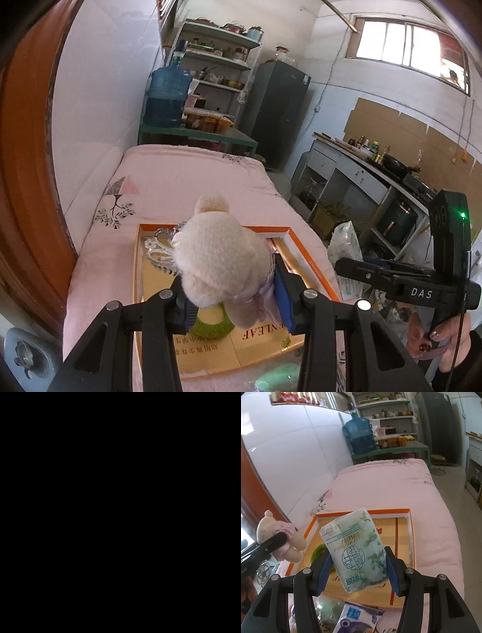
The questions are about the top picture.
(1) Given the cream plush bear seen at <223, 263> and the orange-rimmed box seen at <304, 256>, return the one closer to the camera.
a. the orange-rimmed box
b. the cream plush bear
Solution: b
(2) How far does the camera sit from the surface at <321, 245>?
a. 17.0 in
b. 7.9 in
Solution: a
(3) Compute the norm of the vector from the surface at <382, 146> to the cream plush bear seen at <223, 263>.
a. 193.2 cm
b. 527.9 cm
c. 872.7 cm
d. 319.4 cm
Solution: a
